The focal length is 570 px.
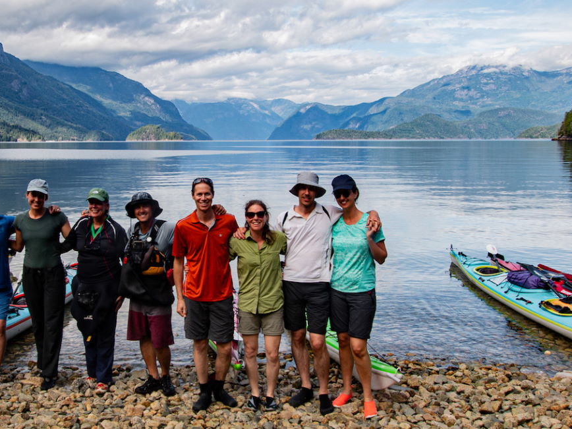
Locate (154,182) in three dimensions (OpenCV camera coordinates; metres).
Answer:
(-12.99, -3.18, 56.43)

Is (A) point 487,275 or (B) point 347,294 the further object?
(A) point 487,275

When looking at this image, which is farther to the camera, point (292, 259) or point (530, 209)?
point (530, 209)

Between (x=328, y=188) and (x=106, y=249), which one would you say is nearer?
(x=106, y=249)

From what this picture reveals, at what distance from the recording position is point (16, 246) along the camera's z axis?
7910mm

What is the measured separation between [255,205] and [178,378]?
12.9 ft

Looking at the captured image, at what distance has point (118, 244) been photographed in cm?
771

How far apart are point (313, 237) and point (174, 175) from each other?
60.4 meters

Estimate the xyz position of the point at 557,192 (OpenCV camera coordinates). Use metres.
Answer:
(20.38, -1.63, 43.36)

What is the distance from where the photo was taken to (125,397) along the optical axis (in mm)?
8174

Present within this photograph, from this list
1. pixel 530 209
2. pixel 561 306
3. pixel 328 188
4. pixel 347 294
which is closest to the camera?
pixel 347 294

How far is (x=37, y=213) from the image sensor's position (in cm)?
780

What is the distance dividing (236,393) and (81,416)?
2.13m

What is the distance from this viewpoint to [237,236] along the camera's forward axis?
6946mm

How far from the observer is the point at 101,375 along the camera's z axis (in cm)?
843

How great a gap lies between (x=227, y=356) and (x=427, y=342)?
20.1 ft

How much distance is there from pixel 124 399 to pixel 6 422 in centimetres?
153

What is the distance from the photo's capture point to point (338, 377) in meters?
9.27

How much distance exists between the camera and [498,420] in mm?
7611

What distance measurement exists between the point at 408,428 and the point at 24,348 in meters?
7.77

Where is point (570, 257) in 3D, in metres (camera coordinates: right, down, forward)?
(10.37, 1.59, 21.04)

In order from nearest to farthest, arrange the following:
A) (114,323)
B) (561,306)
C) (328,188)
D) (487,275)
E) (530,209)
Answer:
1. (114,323)
2. (561,306)
3. (487,275)
4. (530,209)
5. (328,188)

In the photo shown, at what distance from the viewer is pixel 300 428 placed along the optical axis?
7.07 meters
